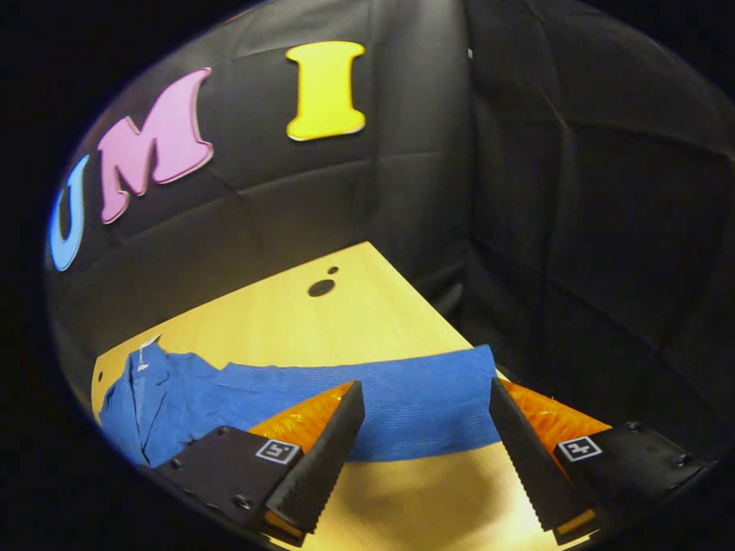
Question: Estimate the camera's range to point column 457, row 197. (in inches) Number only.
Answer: 23.5

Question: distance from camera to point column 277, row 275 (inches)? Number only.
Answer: 22.5

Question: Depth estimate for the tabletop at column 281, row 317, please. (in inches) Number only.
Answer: 16.1

